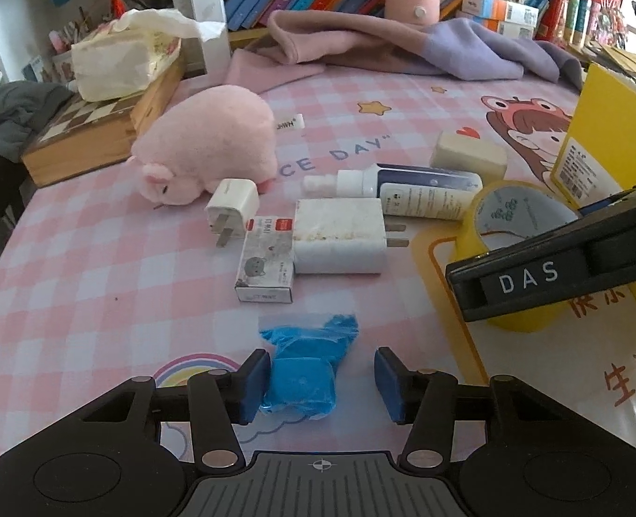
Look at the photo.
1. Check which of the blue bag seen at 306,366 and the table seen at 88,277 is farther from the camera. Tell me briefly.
That's the table.
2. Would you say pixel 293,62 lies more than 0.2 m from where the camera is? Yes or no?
Yes.
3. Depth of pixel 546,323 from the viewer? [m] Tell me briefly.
The camera is 0.165 m from pixel 546,323.
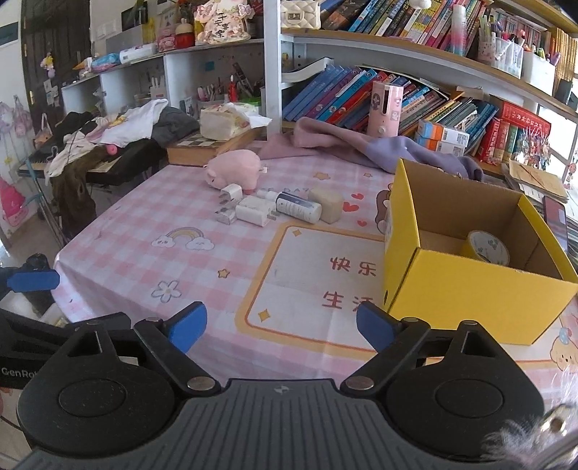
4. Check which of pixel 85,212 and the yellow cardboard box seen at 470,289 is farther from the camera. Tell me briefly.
That's pixel 85,212.
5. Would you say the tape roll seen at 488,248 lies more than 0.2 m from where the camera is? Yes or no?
Yes.
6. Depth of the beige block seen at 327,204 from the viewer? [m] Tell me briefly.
The camera is 0.409 m from the beige block seen at 327,204.
